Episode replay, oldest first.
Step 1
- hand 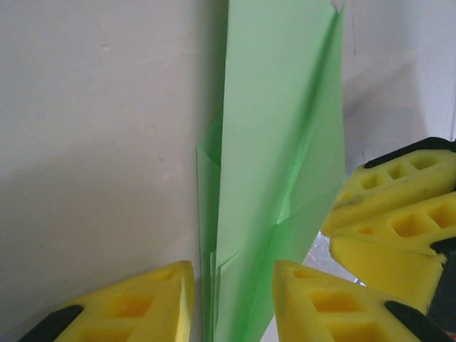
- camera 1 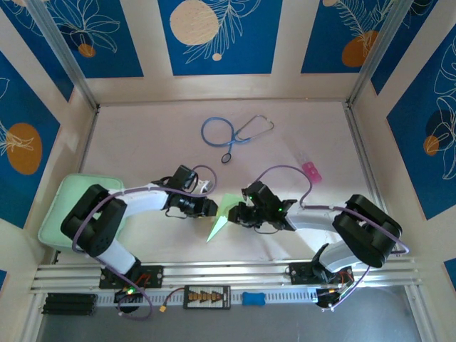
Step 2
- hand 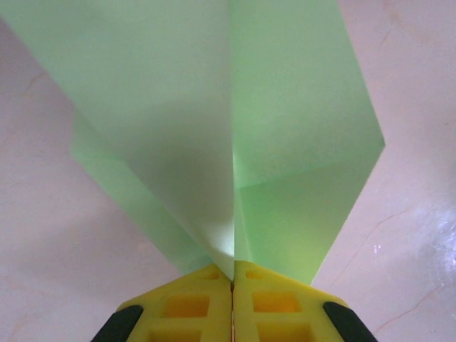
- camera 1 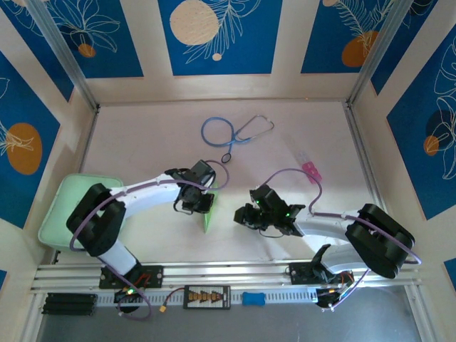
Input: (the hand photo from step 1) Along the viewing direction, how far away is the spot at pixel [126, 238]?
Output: 0.089 m
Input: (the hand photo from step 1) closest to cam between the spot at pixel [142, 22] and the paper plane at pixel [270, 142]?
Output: the spot at pixel [142, 22]
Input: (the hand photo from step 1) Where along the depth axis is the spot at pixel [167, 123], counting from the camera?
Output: 0.090 m
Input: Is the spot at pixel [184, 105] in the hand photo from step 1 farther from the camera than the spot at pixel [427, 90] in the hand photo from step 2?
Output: no
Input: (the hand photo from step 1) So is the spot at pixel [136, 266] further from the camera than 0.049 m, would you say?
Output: yes
